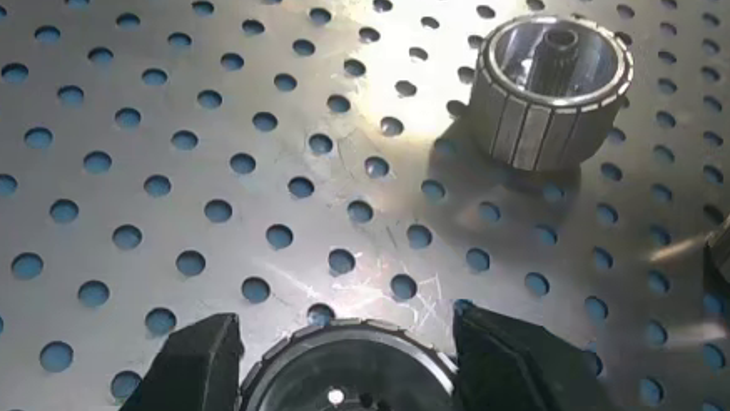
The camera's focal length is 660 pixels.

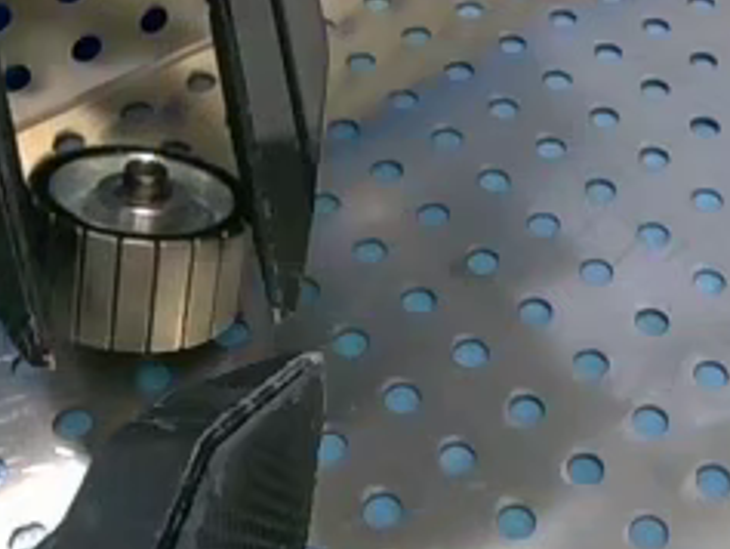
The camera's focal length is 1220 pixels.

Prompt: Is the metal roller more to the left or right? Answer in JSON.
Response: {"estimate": "left"}

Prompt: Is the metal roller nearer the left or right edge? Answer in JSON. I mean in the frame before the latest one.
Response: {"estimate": "right"}

